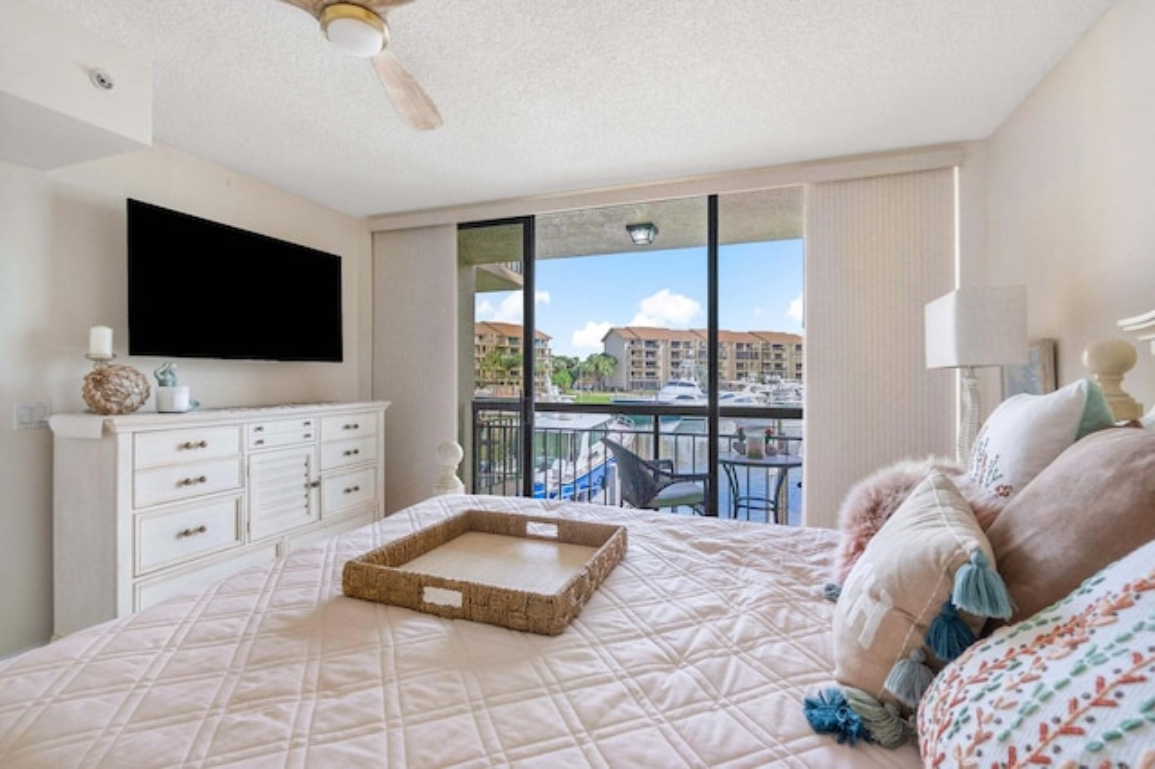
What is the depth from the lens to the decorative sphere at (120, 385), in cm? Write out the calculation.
Opposite edges: (81, 389), (150, 389)
Physical size parallel to the image plane: about 29.6 cm
Size in pixels = 150 - 81 = 69 px
Focal length: about 520 px
Depth = focal length * physical size / size in pixels = 520 * 29.6 / 69 = 223.1 cm
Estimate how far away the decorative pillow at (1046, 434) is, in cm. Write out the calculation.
Opposite edges: (968, 477), (1099, 386)
Physical size parallel to the image plane: about 31.3 cm
Size in pixels = sqrt((1099 - 968)^2 + (477 - 386)^2) = 160 px
Depth = focal length * physical size / size in pixels = 520 * 31.3 / 160 = 101.7 cm
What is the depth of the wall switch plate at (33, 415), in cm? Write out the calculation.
Opposite edges: (14, 415), (51, 415)
Physical size parallel to the image plane: about 16.1 cm
Size in pixels = 51 - 14 = 37 px
Depth = focal length * physical size / size in pixels = 520 * 16.1 / 37 = 226.3 cm
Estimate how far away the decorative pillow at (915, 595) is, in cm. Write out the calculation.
Opposite edges: (833, 673), (983, 531)
Physical size parallel to the image plane: about 30.2 cm
Size in pixels = sqrt((983 - 833)^2 + (673 - 531)^2) = 207 px
Depth = focal length * physical size / size in pixels = 520 * 30.2 / 207 = 75.9 cm
